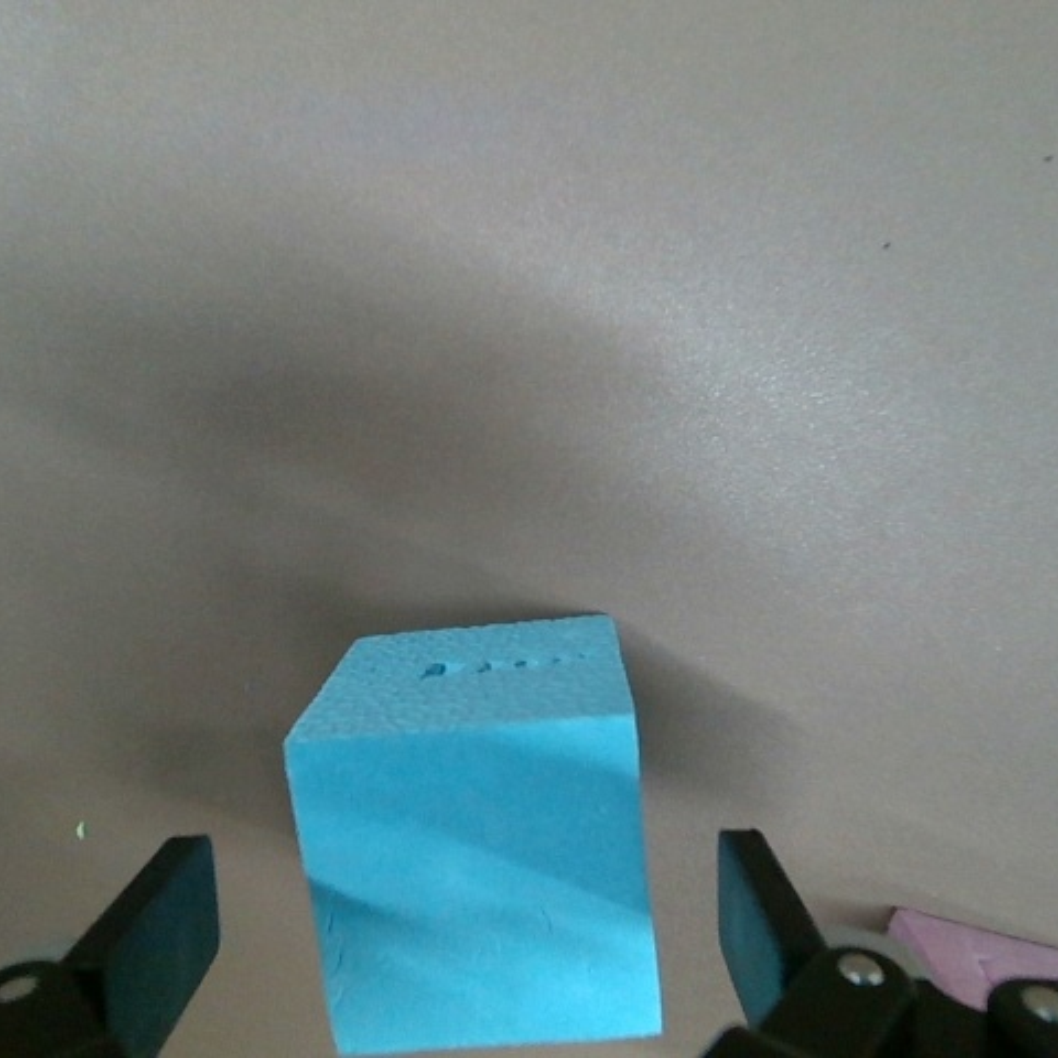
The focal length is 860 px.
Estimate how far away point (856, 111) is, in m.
0.174
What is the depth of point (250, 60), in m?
0.174
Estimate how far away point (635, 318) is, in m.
0.182
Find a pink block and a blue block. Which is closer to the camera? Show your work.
Pink block: pixel (968, 959), depth ≈ 19.2 cm
Blue block: pixel (463, 759), depth ≈ 13.9 cm
Depths: 13.9 < 19.2
Closer to the camera: blue block
